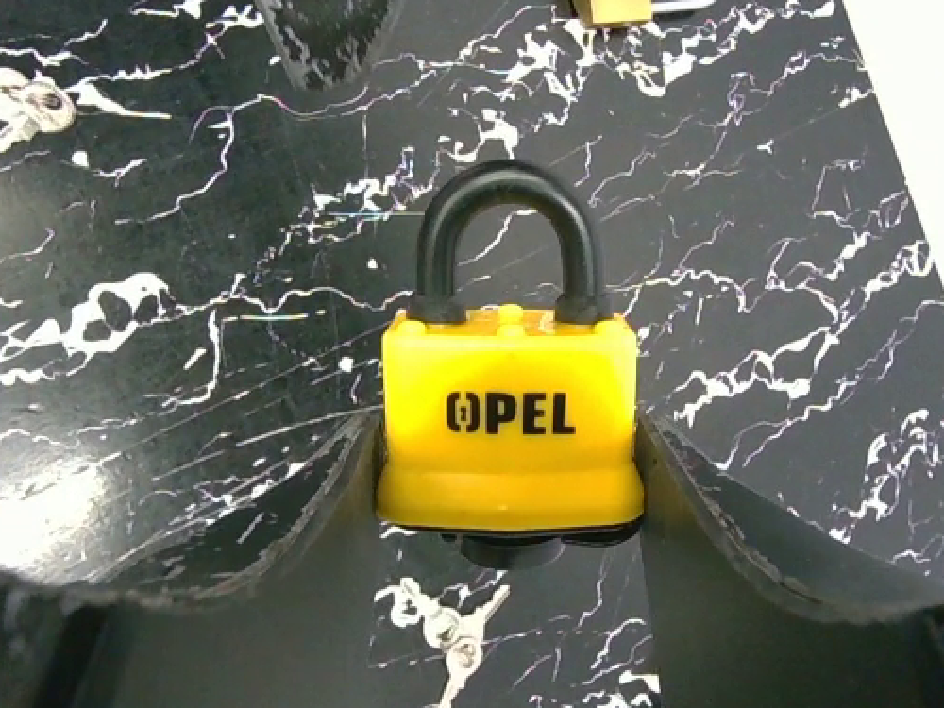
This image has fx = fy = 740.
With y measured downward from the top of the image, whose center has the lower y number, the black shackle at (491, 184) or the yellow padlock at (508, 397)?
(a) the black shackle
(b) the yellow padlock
a

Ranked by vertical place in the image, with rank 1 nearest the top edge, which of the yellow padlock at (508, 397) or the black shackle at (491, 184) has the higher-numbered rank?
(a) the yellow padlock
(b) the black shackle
a

